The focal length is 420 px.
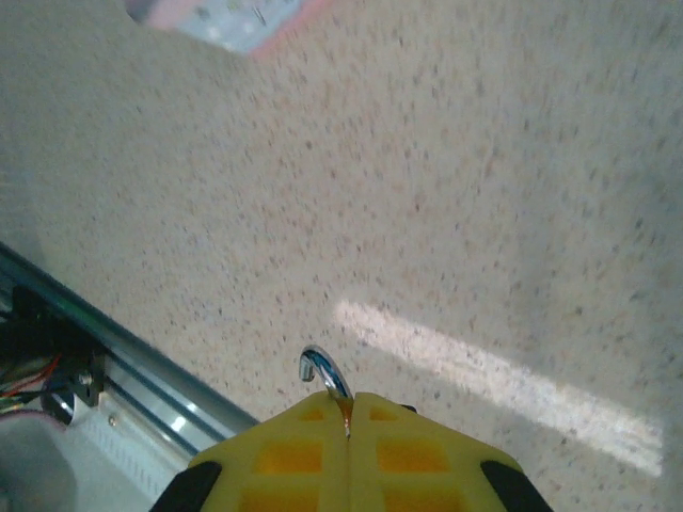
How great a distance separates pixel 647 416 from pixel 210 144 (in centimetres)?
28.3

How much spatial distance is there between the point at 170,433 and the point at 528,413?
11.73 inches

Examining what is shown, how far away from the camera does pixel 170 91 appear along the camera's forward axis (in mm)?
306

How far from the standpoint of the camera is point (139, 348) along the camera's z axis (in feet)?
1.221

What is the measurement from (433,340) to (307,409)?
0.455ft

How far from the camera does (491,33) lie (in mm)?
179

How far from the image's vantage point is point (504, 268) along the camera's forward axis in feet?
0.613

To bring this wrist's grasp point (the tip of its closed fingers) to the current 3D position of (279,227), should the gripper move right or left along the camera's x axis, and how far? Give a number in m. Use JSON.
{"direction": "left", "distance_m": 0.041}

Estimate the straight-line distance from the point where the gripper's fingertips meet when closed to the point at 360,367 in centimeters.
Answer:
14.7

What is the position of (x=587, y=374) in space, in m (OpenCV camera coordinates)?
(0.102, 0.048, 0.172)

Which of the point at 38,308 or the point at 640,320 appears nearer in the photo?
the point at 640,320

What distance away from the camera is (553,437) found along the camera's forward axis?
18.3cm

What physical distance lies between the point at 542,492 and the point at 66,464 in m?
0.532

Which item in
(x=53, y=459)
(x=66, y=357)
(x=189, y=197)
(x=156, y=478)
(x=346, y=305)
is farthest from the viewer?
(x=53, y=459)

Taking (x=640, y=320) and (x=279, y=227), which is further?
(x=279, y=227)

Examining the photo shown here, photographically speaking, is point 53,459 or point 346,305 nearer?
point 346,305

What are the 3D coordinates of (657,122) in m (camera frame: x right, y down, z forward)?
(0.115, -0.050, 0.151)

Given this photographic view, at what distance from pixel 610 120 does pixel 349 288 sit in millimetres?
143

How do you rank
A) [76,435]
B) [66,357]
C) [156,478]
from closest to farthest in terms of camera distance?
[156,478], [66,357], [76,435]

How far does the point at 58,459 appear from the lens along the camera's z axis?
50.0 centimetres

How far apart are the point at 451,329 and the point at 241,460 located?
0.155 metres

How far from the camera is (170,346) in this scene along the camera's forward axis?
0.343 meters

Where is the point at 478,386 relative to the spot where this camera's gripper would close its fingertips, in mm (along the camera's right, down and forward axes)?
(64, 26, 106)

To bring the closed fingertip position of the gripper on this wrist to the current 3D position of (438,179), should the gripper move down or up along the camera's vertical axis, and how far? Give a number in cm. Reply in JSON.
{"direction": "up", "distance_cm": 7.3}

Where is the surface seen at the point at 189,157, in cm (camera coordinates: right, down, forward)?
(-11.2, -7.5, 30.2)

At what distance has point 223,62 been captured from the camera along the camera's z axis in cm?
27.2

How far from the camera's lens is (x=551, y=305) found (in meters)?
0.177
